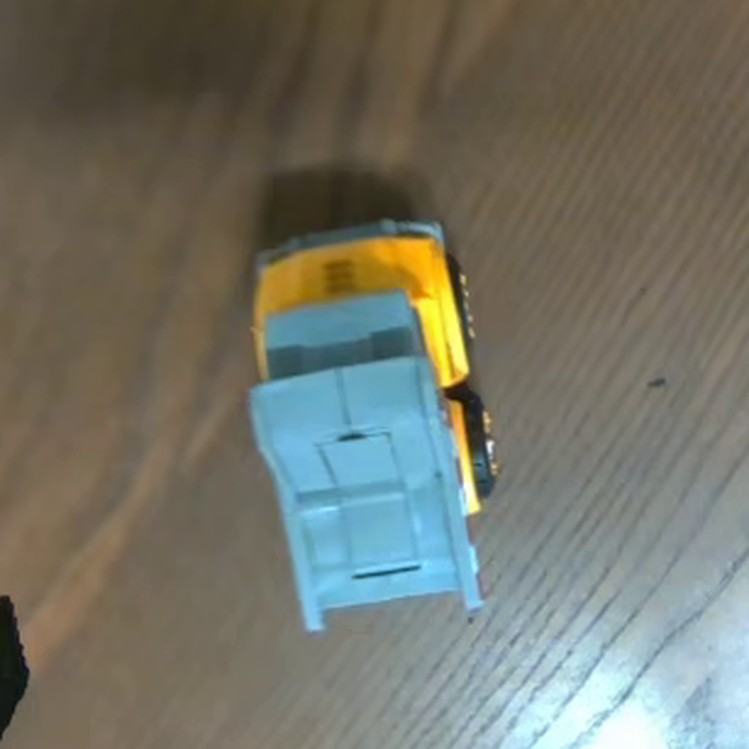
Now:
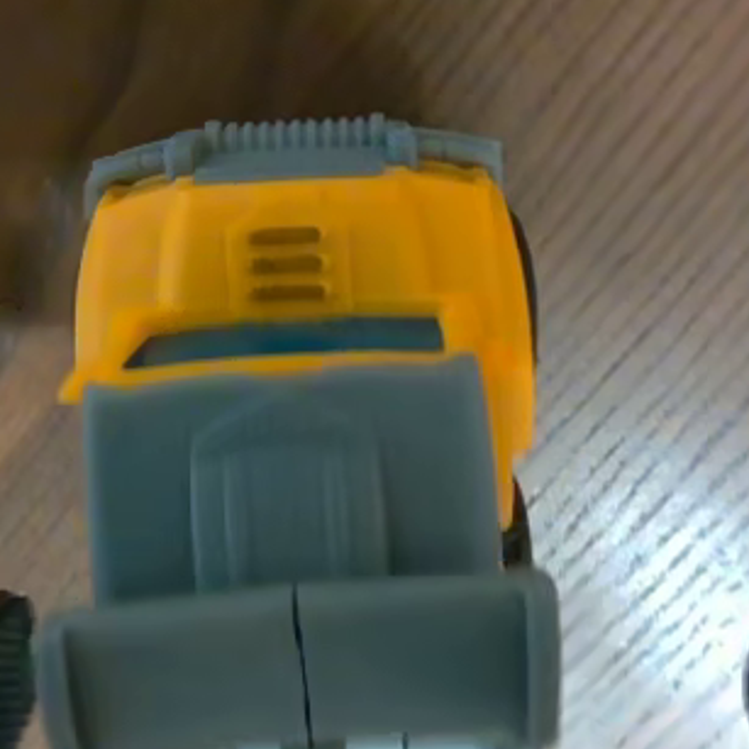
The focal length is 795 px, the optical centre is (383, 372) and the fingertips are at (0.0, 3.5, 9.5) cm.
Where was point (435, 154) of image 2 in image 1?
[405, 231]
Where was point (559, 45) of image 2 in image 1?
[479, 179]
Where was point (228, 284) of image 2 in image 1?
[315, 288]
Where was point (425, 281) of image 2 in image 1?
[396, 276]
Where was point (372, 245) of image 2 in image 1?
[373, 264]
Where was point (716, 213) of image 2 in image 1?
[578, 252]
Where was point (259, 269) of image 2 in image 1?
[329, 278]
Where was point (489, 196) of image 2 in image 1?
[430, 245]
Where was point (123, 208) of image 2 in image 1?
[274, 267]
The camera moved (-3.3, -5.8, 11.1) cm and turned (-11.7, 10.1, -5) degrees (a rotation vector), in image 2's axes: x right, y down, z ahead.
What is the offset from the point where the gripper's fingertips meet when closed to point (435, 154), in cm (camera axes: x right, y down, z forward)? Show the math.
In image 1: (405, 231)
Lens distortion: small
Corrected for the turn = (405, 231) rotated by (11.7, -10.1, 5) degrees = (281, 49)
Shift in x = 281 - 435 = -154 px
Pixels from centre = 281 - 383 = -102 px
Depth = (focal length · move right - pixels from centre · move ahead) / shift = (795 · (-3.3) - (-102) · 11.1) / (-154) = (-2623.5 - (-1132.2)) / (-154) = -1491.3 / (-154) = 9.7 cm
Right of the camera = (x - centre x) · depth / focal length = (435 - 383) · 9.7 / 795 = 0.6 cm
Down from the camera = (y - centre y) · depth / focal length = (154 - 372) · 9.7 / 795 = -2.7 cm
Offset = (right, down, depth) - fingertips = (0.6, -2.7, 9.7) - (0.0, 3.5, 9.5) = (0.6, -6.2, 0.2) cm
Would closing now pinch that exact spot? no
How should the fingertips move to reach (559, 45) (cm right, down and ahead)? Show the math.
In image 1: (479, 179)
Lens distortion: small
Corrected for the turn = (479, 179) rotated by (11.7, -10.1, 5) degrees = (365, 1)
Shift in x = 365 - 559 = -194 px
Pixels from centre = 365 - 383 = -18 px
Depth = (focal length · move right - pixels from centre · move ahead) / shift = (795 · (-3.3) - (-18) · 11.1) / (-194) = (-2623.5 - (-199.8)) / (-194) = -2423.7 / (-194) = 12.5 cm
Right of the camera = (x - centre x) · depth / focal length = (559 - 383) · 12.5 / 795 = 2.8 cm
Down from the camera = (y - centre y) · depth / focal length = (45 - 372) · 12.5 / 795 = -5.1 cm
Offset = (right, down, depth) - fingertips = (2.8, -5.1, 12.5) - (0.0, 3.5, 9.5) = (2.8, -8.6, 3.0) cm
Would closing now pinch that exact spot? no
